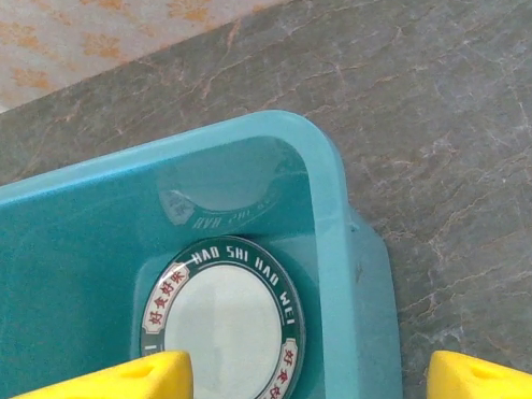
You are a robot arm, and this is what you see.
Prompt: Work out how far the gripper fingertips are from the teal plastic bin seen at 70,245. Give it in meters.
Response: about 0.361 m

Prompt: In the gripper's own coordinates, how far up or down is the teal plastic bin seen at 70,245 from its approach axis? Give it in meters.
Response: 0.121 m down

